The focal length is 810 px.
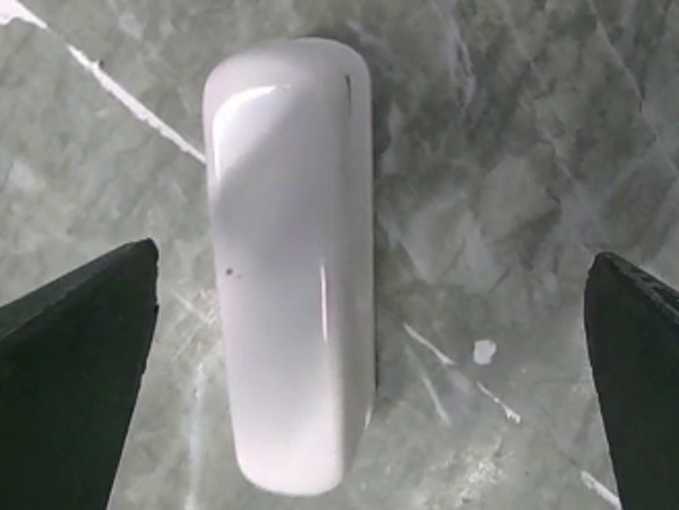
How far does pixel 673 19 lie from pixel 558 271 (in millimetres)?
69

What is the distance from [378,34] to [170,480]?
0.464 ft

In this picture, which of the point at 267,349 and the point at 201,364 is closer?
the point at 267,349

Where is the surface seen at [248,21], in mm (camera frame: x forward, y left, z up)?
(208, 24, 61)

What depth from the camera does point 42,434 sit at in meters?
0.110

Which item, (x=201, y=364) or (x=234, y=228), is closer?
(x=234, y=228)

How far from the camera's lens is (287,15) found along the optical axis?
0.205 m

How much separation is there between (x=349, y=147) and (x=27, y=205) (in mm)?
106

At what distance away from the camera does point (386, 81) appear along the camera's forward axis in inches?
8.05

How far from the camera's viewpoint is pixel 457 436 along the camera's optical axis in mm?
224

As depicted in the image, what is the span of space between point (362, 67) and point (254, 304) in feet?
0.211

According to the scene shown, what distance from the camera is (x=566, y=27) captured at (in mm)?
192

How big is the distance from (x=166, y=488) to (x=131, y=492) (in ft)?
0.037

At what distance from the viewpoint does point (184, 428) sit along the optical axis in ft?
0.790

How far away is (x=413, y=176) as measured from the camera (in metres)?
0.209

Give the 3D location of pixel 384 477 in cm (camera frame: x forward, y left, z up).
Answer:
(23.2, -1.3, -6.2)

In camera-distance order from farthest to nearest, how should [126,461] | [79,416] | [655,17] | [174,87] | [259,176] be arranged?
[126,461], [174,87], [655,17], [259,176], [79,416]

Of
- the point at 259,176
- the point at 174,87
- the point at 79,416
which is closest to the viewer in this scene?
the point at 79,416

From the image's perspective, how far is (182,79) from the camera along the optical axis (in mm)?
216

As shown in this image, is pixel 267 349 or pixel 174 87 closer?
pixel 267 349

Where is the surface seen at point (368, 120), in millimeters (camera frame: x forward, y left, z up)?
(198, -7, 33)

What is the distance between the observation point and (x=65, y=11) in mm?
218

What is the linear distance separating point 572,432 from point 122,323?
0.131 m
